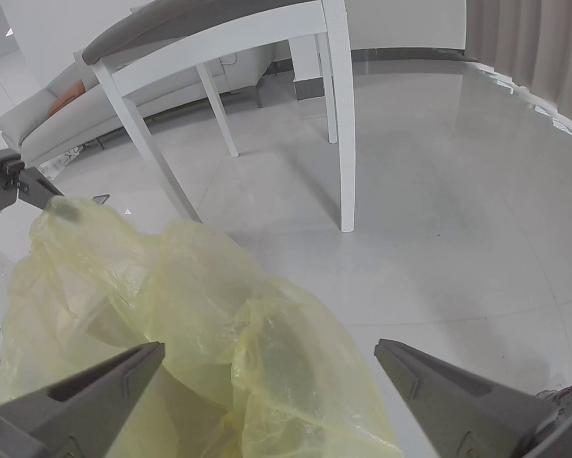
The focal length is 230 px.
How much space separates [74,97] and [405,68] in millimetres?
2559

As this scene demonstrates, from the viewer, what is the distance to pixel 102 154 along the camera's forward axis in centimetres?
132.6

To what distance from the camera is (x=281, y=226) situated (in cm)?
52.2

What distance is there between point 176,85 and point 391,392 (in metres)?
1.379

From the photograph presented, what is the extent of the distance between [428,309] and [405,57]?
6.164 ft

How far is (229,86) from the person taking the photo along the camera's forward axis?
39.05 inches

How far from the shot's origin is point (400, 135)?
2.285 feet

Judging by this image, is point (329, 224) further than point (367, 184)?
No

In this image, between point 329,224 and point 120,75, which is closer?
point 120,75

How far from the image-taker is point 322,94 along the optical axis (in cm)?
104.0

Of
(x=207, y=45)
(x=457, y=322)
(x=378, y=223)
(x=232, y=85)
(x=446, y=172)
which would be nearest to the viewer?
(x=207, y=45)

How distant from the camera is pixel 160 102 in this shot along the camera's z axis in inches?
41.73

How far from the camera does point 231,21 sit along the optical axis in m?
0.218

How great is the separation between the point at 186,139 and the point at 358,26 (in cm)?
144.3

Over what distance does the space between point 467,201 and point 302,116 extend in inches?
27.66

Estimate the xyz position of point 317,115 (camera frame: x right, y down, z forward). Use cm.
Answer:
(13.7, -47.0, 90.9)

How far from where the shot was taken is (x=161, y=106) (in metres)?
1.080

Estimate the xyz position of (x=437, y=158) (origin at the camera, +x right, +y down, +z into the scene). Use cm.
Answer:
(43.4, -19.9, 58.6)

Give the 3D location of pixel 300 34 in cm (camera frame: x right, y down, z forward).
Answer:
(2.2, -23.3, 22.9)

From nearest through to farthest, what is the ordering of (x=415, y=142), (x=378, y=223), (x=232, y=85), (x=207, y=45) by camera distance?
(x=207, y=45) → (x=378, y=223) → (x=415, y=142) → (x=232, y=85)

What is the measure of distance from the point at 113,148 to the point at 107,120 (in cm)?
24.4

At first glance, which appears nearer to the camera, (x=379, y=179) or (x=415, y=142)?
(x=379, y=179)

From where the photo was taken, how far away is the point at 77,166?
137.2cm
